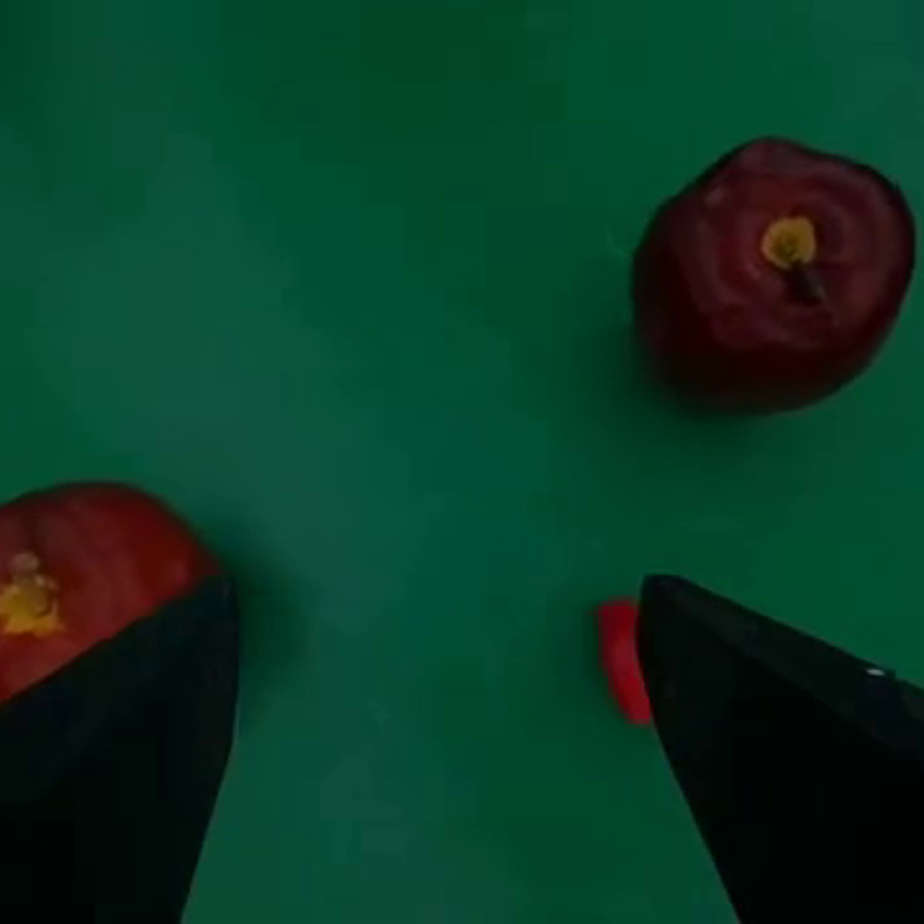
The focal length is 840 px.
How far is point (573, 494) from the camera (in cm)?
27.7
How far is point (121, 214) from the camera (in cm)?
32.5
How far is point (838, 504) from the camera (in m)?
0.265
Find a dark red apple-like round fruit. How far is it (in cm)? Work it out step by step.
Location: (776, 257)
Opposite edges: (730, 409), (808, 149)
Span in the image = sqrt((808 - 730)^2 + (409 - 149)^2) = 271 px
True span: about 6.8 cm
Distance from the camera = focal length * true span / span in the image = 840 * 6.8 / 271 = 21.1 cm
